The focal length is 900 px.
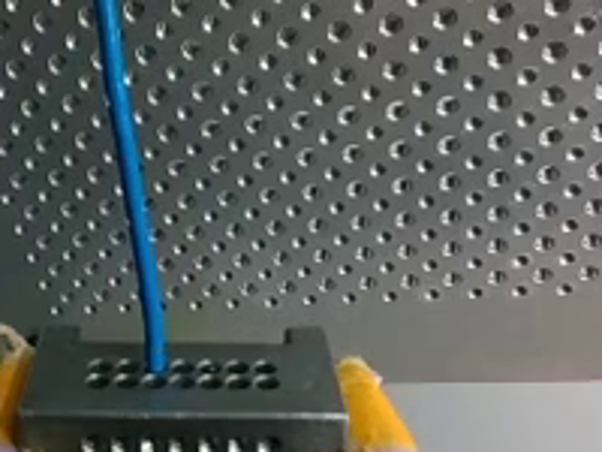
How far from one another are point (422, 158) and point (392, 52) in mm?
55

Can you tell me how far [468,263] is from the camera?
17.66 inches

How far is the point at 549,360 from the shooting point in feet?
1.60

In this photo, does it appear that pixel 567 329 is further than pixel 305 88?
Yes

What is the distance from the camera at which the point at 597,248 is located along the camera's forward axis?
1.432 feet

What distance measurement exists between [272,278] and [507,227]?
114mm

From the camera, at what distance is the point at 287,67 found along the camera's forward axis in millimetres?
380

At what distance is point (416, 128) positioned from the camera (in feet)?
1.31

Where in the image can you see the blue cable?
(121,122)

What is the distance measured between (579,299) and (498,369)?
62 mm

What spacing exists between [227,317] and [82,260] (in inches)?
3.27

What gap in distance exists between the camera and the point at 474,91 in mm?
385

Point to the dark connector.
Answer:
(179, 393)

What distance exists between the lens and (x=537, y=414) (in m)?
0.53

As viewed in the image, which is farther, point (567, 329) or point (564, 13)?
point (567, 329)

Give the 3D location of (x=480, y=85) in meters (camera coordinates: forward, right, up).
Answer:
(0.385, 0.072, 0.057)

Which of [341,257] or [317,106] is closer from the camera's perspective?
[317,106]

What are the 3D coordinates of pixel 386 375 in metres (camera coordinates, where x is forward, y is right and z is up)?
(0.505, 0.046, -0.082)

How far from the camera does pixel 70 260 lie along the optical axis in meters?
0.46

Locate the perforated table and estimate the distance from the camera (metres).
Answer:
(510, 91), 0.384 metres
